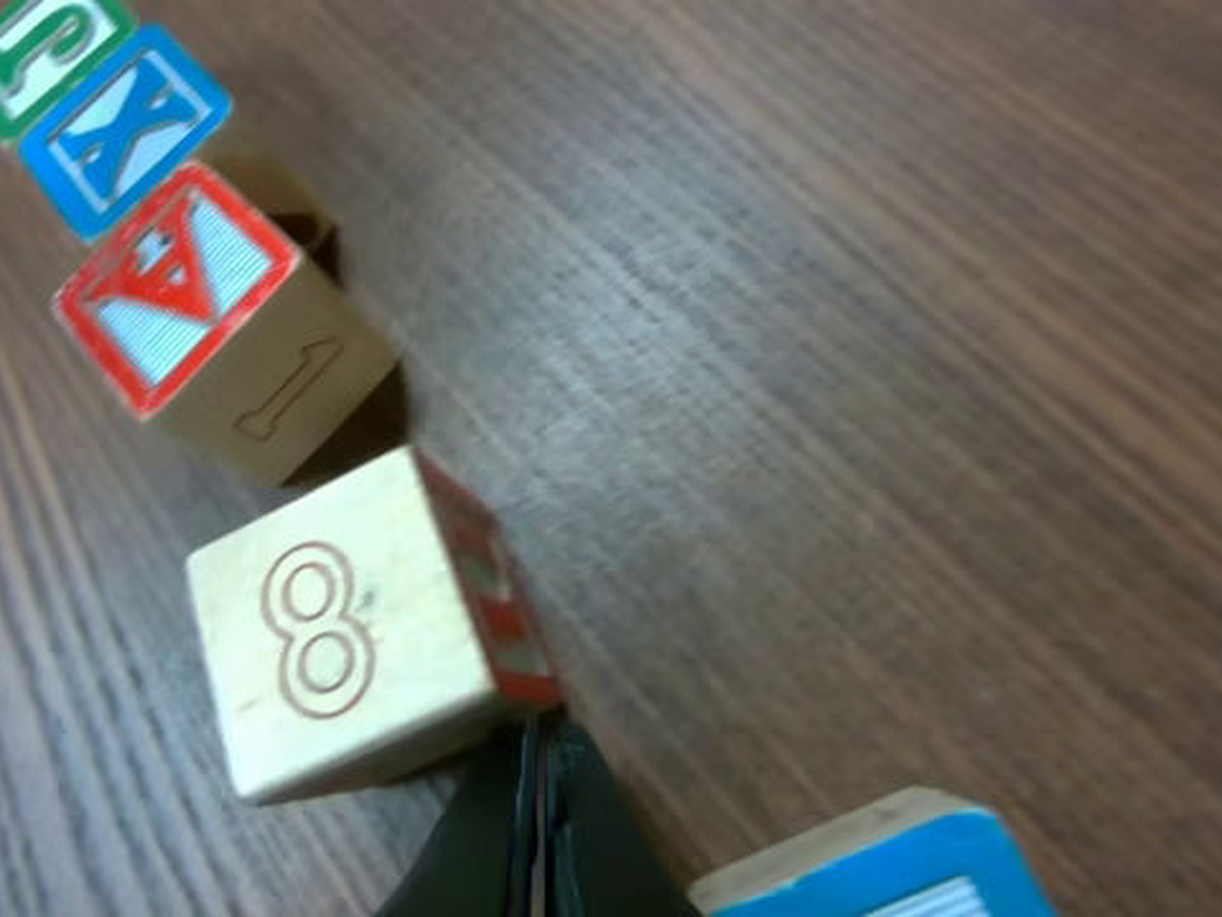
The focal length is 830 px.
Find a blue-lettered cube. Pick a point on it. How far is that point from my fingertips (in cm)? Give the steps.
Where the fingertips would meet: pixel (537, 760), depth ≈ 9.5 cm
Blue-lettered cube: pixel (120, 131), depth ≈ 12.3 cm
Ahead = object depth - fingertip depth = 12.3 - 9.5 = 2.8 cm
Right of the fingertips ≈ -6.2 cm
Down from the fingertips ≈ -8.4 cm
Total distance = √(ahead² + right² + down²) = √(2.8² + (-6.2)² + (-8.4)²) = 10.8 cm
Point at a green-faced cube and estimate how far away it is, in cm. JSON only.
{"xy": [47, 39], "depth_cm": 13.5}
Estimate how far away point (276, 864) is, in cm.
11.2
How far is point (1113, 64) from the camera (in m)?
0.115
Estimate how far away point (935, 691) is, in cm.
9.7
